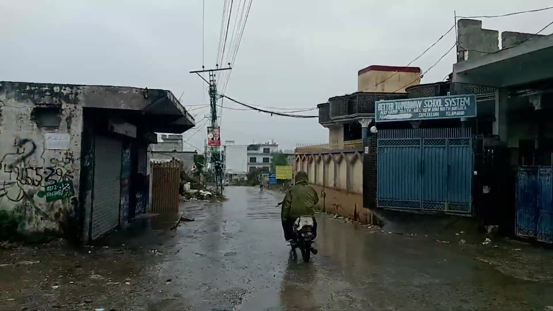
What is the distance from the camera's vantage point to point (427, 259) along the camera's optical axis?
8.88 meters

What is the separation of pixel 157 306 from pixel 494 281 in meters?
5.12

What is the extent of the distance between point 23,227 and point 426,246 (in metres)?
8.77

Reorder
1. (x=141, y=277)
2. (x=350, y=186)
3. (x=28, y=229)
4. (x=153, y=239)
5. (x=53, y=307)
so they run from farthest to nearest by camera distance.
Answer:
(x=350, y=186), (x=153, y=239), (x=28, y=229), (x=141, y=277), (x=53, y=307)

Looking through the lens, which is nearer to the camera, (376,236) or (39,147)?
(39,147)

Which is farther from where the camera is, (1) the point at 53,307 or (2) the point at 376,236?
(2) the point at 376,236

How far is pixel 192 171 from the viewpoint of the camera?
42.8m

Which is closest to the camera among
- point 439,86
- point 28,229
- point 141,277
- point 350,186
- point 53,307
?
point 53,307

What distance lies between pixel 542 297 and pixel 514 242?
469 centimetres

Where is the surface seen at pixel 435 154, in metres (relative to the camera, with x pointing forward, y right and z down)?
(12.52, 4.47, -0.02)

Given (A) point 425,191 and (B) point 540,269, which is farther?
(A) point 425,191

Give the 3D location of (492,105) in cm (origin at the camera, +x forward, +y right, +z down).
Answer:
(1641, 795, -185)

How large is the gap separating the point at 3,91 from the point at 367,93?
20.5 m

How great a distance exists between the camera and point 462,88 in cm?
1795

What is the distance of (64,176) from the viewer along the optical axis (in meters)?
9.27

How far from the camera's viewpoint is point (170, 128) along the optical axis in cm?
1593

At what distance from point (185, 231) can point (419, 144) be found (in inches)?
285

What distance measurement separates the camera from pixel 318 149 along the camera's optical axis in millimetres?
24594

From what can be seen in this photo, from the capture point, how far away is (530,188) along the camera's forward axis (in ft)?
33.3

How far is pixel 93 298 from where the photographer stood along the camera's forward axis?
234 inches

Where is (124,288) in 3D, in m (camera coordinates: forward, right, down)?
(6.47, -2.21, 1.93)

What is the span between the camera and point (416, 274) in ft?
24.9

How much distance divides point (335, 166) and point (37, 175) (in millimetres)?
12200
